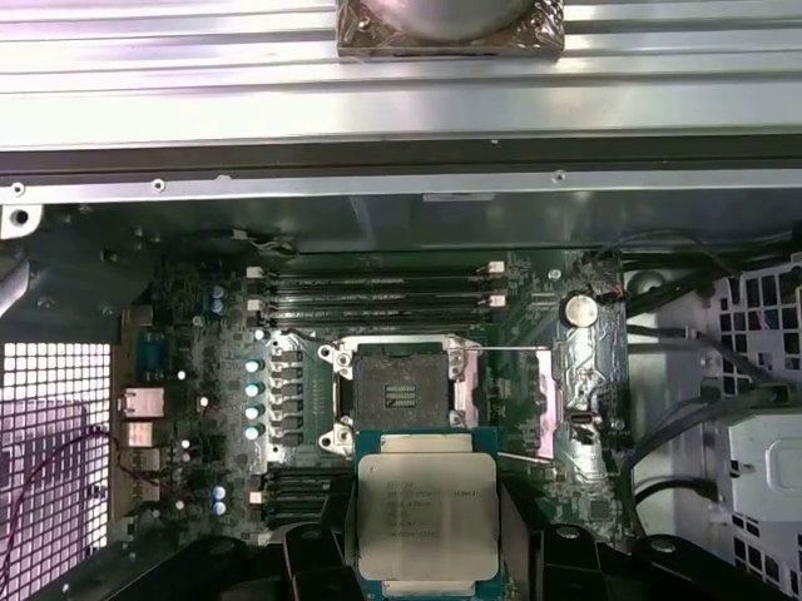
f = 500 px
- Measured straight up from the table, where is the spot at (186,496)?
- It's 3.1cm up.
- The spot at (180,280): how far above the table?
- It's 2.2cm up.
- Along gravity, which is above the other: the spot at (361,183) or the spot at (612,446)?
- The spot at (361,183) is higher.
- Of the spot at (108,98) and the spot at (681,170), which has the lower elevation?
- It's the spot at (108,98).
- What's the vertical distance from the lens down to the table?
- The camera is at 34.0cm.
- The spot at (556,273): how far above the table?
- Its height is 2.6cm.
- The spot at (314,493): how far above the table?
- Its height is 3.0cm.
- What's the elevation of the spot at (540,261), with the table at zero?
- It's 2.4cm up.
